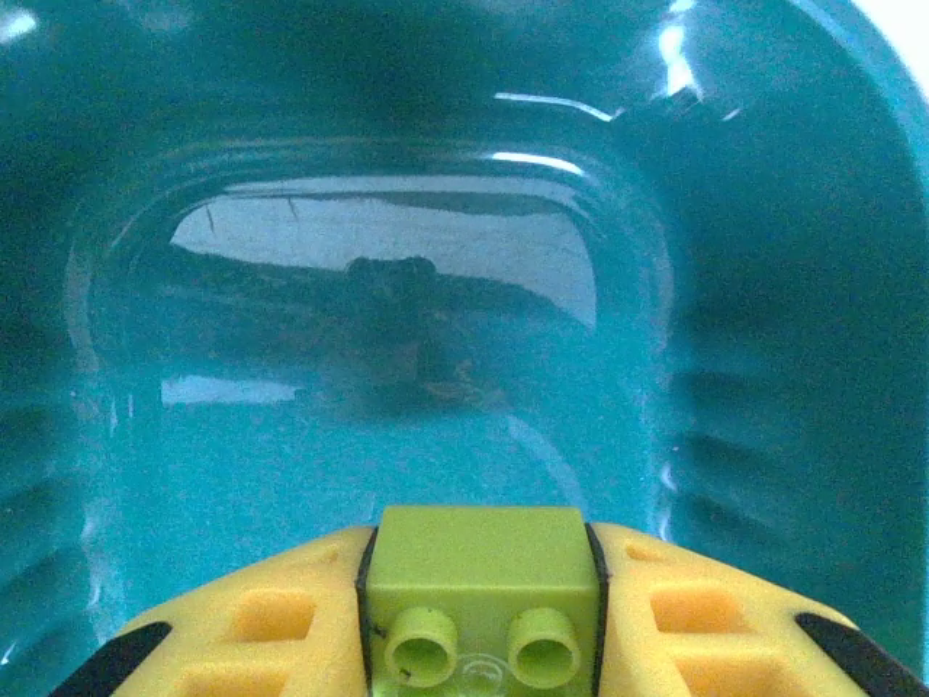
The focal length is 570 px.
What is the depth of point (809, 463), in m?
0.11
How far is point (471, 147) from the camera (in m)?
0.12
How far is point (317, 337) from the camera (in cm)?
12.9
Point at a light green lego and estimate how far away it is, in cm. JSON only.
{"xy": [482, 596], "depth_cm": 7.3}
